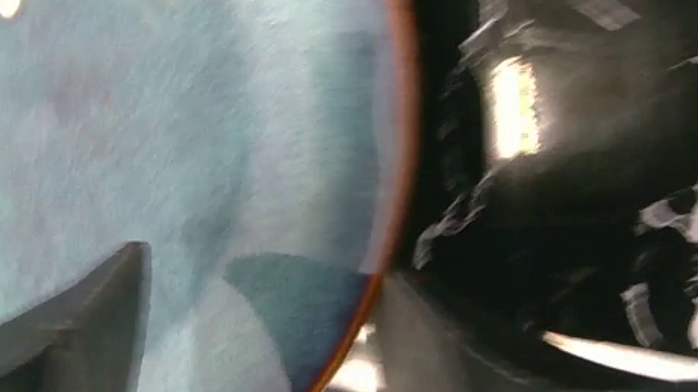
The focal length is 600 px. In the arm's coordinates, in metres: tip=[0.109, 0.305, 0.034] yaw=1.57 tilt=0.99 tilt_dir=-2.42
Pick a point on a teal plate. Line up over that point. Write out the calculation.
Teal plate: at (183, 76)
Going straight down, the gripper lands at: (254, 259)
Gap right in the image ≈ -0.027 m
Gap up in the image ≈ 0.045 m
Image right, in the arm's axes = (cos(yaw), sin(yaw)) = (cos(1.57), sin(1.57)) = (0.001, 1.000)
Image up, in the arm's axes = (-sin(yaw), cos(yaw)) = (-1.000, 0.001)
Move = gap right × image right + gap up × image up = -0.027 × (0.001, 1.000) + 0.045 × (-1.000, 0.001) = (-0.045, -0.027) m
Target = tip + move = (0.109, 0.305) + (-0.045, -0.027) = (0.064, 0.278) m
Length of the move = √((-0.045)² + (-0.027)²) = 0.052 m
Already lined up (within 0.02 m)? 0.052 ≥ 0.02, so no
